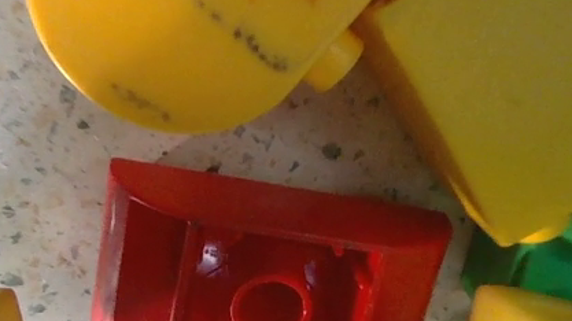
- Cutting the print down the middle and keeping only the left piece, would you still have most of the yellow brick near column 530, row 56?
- No
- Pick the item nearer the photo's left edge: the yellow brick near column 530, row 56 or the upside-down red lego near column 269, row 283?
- The upside-down red lego
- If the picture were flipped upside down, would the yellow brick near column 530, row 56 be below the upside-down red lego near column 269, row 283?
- Yes
